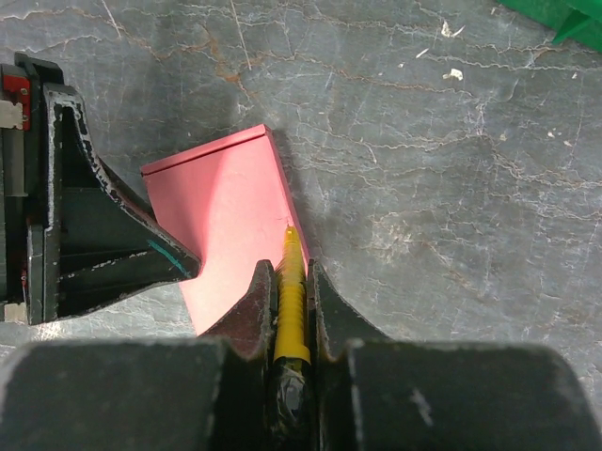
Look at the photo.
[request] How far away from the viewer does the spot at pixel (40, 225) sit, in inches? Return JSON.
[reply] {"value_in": 5.6}
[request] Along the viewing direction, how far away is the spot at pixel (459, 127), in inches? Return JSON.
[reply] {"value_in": 8.5}
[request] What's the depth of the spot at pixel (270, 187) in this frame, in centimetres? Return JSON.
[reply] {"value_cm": 21.0}
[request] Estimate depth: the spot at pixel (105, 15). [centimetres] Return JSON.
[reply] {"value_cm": 23.5}
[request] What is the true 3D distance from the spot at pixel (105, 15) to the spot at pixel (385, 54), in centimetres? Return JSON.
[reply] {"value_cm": 18.0}
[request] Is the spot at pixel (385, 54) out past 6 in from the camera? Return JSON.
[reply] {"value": true}
